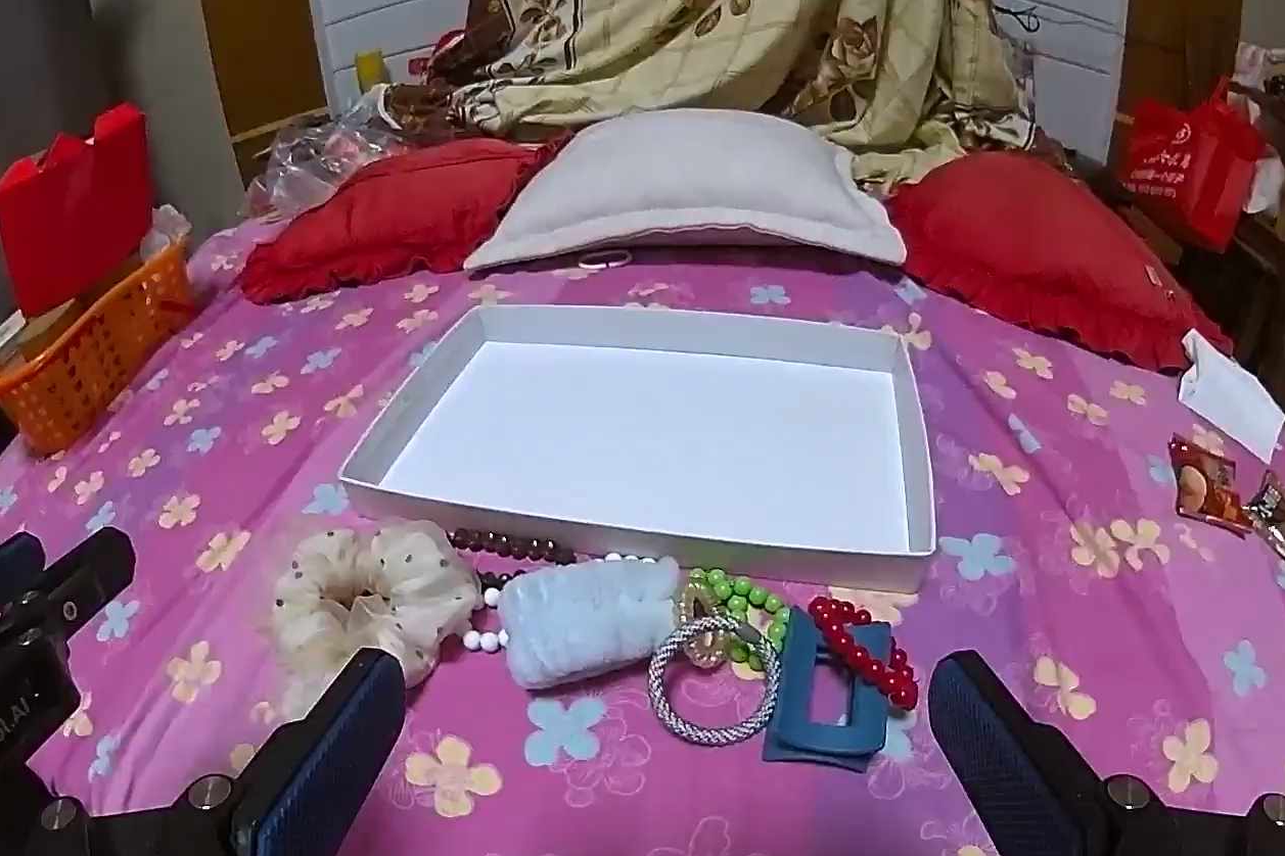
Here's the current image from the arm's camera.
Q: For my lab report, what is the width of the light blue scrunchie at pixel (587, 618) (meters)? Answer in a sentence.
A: A grasp on the light blue scrunchie at pixel (587, 618) requires a jaw opening of about 0.048 m.
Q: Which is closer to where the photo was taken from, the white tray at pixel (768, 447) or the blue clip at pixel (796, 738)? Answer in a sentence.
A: In this photo, of the white tray at pixel (768, 447) and the blue clip at pixel (796, 738), the one closer to the camera is the blue clip.
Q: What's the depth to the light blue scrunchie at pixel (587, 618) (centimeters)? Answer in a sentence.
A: Seen from the camera, the light blue scrunchie at pixel (587, 618) lies at a depth of 26.0 cm.
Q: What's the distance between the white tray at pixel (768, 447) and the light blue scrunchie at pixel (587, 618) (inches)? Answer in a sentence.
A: Measured in 3D, the distance from the white tray at pixel (768, 447) to the light blue scrunchie at pixel (587, 618) is 7.1 in.
